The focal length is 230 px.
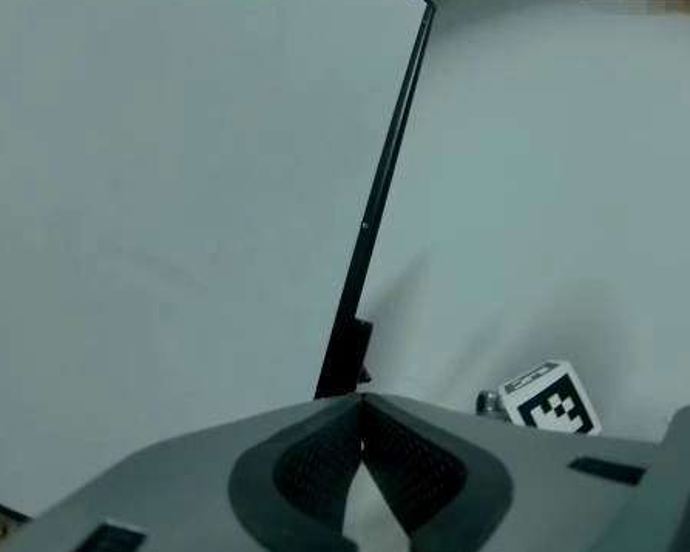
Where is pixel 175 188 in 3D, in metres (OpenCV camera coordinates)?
(-0.367, -0.187, 0.428)

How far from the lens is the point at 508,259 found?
570mm

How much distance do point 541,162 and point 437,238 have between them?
1.366 feet

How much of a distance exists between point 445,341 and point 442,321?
6.1 centimetres

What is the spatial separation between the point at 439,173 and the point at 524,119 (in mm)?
369

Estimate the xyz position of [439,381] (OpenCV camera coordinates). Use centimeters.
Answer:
(27.7, 31.5, 62.3)

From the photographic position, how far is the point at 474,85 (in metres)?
0.735

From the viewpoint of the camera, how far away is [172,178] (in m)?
0.417

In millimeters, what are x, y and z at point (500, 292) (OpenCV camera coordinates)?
(431, 45, 568)

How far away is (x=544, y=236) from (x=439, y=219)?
333mm

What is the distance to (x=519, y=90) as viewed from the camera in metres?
0.605

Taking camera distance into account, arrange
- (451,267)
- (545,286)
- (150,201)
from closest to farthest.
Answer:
(150,201) < (545,286) < (451,267)

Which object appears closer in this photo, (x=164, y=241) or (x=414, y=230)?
(x=164, y=241)

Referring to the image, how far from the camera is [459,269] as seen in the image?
66.2cm

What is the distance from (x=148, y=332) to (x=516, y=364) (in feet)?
2.916

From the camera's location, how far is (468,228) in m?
0.667

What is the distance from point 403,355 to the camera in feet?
2.351

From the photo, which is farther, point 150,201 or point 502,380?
point 502,380

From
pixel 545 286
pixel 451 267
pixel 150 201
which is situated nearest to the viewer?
pixel 150 201

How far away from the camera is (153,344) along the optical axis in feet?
1.439

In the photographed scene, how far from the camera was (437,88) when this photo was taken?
85.8 cm

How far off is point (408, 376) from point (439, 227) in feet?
1.650

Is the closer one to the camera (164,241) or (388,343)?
(164,241)
